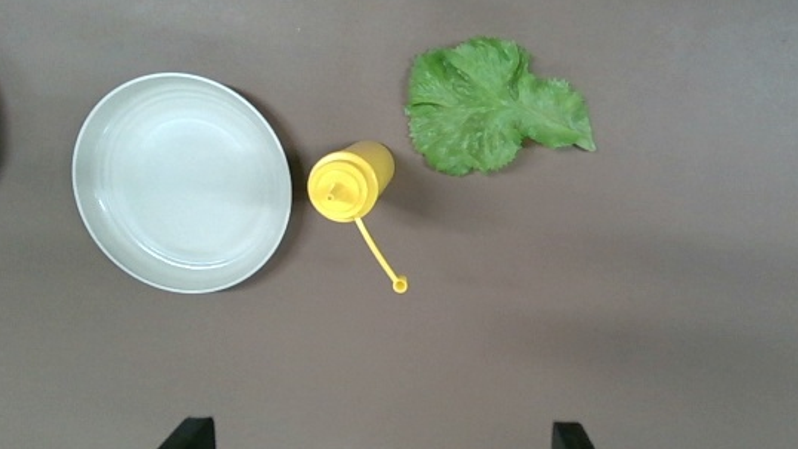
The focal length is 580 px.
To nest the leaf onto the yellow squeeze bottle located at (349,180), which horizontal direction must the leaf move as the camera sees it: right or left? Left
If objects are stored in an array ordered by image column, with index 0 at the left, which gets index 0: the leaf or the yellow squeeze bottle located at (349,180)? The yellow squeeze bottle
